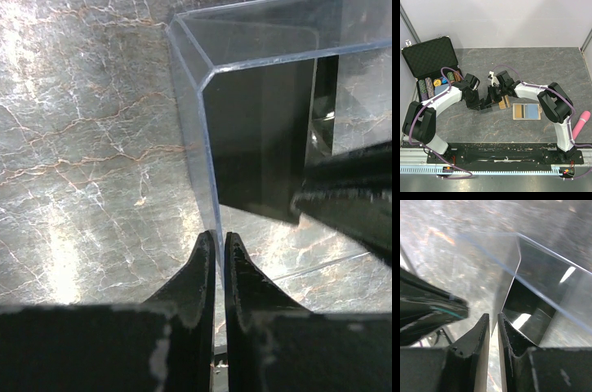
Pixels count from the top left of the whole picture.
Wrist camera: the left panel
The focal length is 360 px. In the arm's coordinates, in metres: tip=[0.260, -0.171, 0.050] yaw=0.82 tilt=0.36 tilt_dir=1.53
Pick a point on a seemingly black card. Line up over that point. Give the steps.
Seemingly black card: at (259, 139)
Spot straight below the gripper: (201, 189)
Gap right in the image ≈ 0.025 m
Gap up in the image ≈ 0.030 m
Image right, in the arm's axes = (cos(yaw), sin(yaw)) = (cos(0.82), sin(0.82)) = (0.682, 0.731)
Image up, in the arm's axes = (-sin(yaw), cos(yaw)) = (-0.731, 0.682)
Move = gap right × image right + gap up × image up = 0.025 × (0.682, 0.731) + 0.030 × (-0.731, 0.682) = (-0.005, 0.039) m
New position = tip + move = (0.260, -0.171) + (-0.005, 0.039) = (0.255, -0.132) m
Length of the move = √((-0.005)² + 0.039²) = 0.039 m
Lined up to begin with (within 0.02 m)? 0.039 ≥ 0.02, so no
